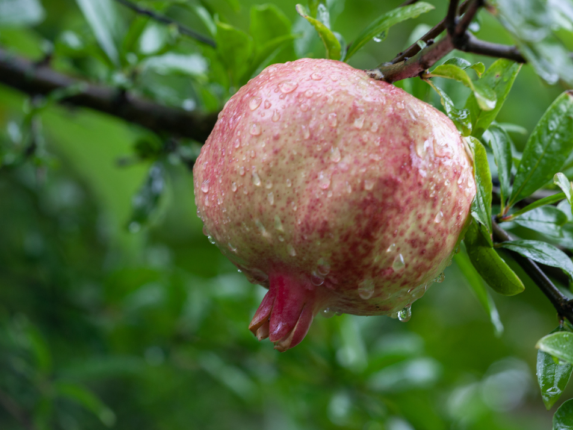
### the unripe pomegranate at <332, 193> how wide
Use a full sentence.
From the image, the width of the unripe pomegranate at <332, 193> is estimated at 3.2in.

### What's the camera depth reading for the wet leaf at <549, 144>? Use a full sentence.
From where the picture was taken, the wet leaf at <549, 144> is about 10.6in away.

